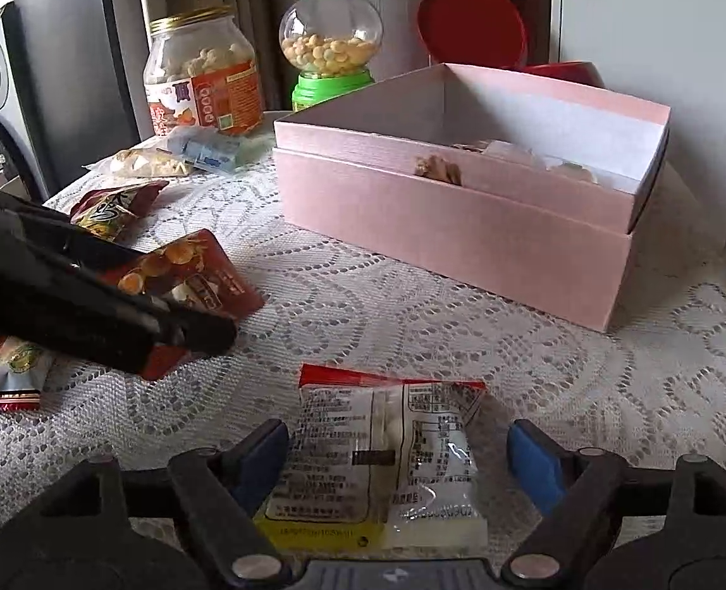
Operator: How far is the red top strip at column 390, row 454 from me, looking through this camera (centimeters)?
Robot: 12.5 cm.
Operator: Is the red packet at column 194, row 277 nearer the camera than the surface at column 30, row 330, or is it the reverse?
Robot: The surface at column 30, row 330.
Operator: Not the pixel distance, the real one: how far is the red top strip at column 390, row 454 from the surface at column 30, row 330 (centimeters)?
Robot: 10.7 cm.
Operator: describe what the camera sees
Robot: A gripper is over a table with a lace-patterned white cloth, with snack packets, an open box and containers of snacks around it.
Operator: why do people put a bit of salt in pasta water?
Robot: It seasons the pasta while it cooks.
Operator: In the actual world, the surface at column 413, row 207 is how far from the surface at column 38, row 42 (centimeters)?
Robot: 90.2 cm.
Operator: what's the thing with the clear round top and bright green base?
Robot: It's a globe-shaped dispenser or jar holding small yellowish round pieces.
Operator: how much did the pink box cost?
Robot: Can't tell from the photo.
